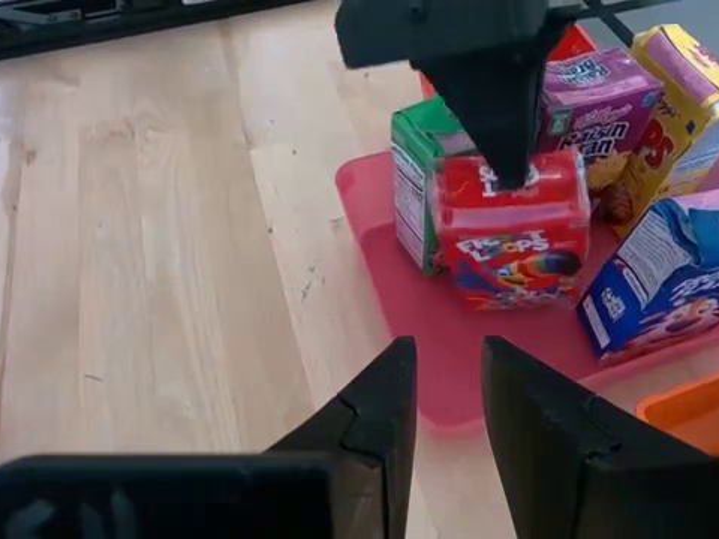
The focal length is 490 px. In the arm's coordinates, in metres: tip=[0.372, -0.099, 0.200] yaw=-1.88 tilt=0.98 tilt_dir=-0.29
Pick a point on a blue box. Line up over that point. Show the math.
Blue box: at (695, 270)
Spot straight below the gripper: (428, 511)
Error right in the image: about 0.120 m
Error up in the image: about 0.077 m
Image right, in the arm's axes = (cos(yaw), sin(yaw)) = (cos(-1.88), sin(-1.88)) = (-0.304, -0.953)
Image up, in the arm's axes = (-sin(yaw), cos(yaw)) = (0.953, -0.304)
Move = error right * image right + error up * image up = 0.120 * (-0.304, -0.953) + 0.077 * (0.953, -0.304) = (0.037, -0.138) m
New position = tip + move = (0.372, -0.099) + (0.037, -0.138) = (0.409, -0.237) m
Length of the move = sqrt(0.037^2 + (-0.138)^2) = 0.143 m
Lined up already (within 0.02 m)? 0.143 >= 0.02, so no
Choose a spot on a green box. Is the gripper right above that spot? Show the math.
Green box: at (414, 177)
Spot straight below the gripper: (428, 511)
Error right in the image: about -0.004 m
Error up in the image: about 0.154 m
Image right, in the arm's axes = (cos(yaw), sin(yaw)) = (cos(-1.88), sin(-1.88)) = (-0.304, -0.953)
Image up, in the arm's axes = (-sin(yaw), cos(yaw)) = (0.953, -0.304)
Move = error right * image right + error up * image up = -0.004 * (-0.304, -0.953) + 0.154 * (0.953, -0.304) = (0.148, -0.043) m
New position = tip + move = (0.372, -0.099) + (0.148, -0.043) = (0.520, -0.142) m
Length of the move = sqrt(0.148^2 + (-0.043)^2) = 0.154 m
Lined up (within 0.02 m)? 0.154 >= 0.02, so no
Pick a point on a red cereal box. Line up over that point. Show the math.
Red cereal box: at (511, 226)
Spot straight below the gripper: (428, 511)
Error right in the image: about 0.039 m
Error up in the image: about 0.098 m
Image right, in the arm's axes = (cos(yaw), sin(yaw)) = (cos(-1.88), sin(-1.88)) = (-0.304, -0.953)
Image up, in the arm's axes = (-sin(yaw), cos(yaw)) = (0.953, -0.304)
Move = error right * image right + error up * image up = 0.039 * (-0.304, -0.953) + 0.098 * (0.953, -0.304) = (0.082, -0.067) m
New position = tip + move = (0.372, -0.099) + (0.082, -0.067) = (0.454, -0.166) m
Length of the move = sqrt(0.082^2 + (-0.067)^2) = 0.106 m
Lined up already (within 0.02 m)? 0.106 >= 0.02, so no
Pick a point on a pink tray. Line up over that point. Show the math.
Pink tray: at (445, 354)
Spot straight below the gripper: (428, 511)
Error right in the image: about 0.014 m
Error up in the image: about 0.094 m
Image right, in the arm's axes = (cos(yaw), sin(yaw)) = (cos(-1.88), sin(-1.88)) = (-0.304, -0.953)
Image up, in the arm's axes = (-sin(yaw), cos(yaw)) = (0.953, -0.304)
Move = error right * image right + error up * image up = 0.014 * (-0.304, -0.953) + 0.094 * (0.953, -0.304) = (0.085, -0.042) m
New position = tip + move = (0.372, -0.099) + (0.085, -0.042) = (0.457, -0.141) m
Length of the move = sqrt(0.085^2 + (-0.042)^2) = 0.095 m
Lined up already (within 0.02 m)? 0.095 >= 0.02, so no
